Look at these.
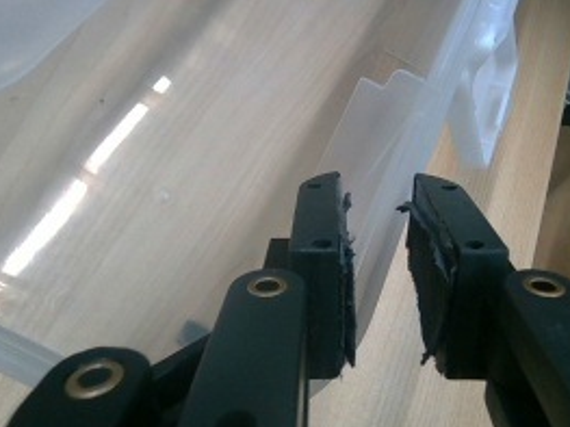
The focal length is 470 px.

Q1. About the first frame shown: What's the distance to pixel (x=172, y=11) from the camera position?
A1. Around 24.9 centimetres

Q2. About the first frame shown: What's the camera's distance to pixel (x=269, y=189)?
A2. Around 21.5 centimetres

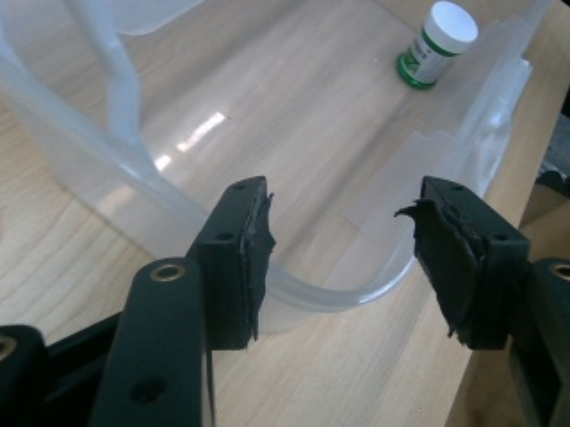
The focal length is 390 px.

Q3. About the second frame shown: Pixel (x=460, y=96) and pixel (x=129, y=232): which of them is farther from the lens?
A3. Pixel (x=460, y=96)

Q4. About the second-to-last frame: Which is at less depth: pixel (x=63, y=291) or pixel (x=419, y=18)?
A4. Pixel (x=63, y=291)

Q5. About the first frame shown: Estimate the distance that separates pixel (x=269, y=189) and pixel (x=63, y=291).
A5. Around 9.0 centimetres

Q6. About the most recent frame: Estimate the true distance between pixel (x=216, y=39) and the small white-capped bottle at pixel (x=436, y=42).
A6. Around 16.3 centimetres

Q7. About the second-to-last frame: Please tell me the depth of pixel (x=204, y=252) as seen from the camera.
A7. Around 19.8 centimetres

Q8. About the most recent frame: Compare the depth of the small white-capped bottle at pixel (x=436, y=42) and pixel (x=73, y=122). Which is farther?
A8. The small white-capped bottle at pixel (x=436, y=42)

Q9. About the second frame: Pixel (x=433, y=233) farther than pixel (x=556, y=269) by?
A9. Around 2.7 centimetres

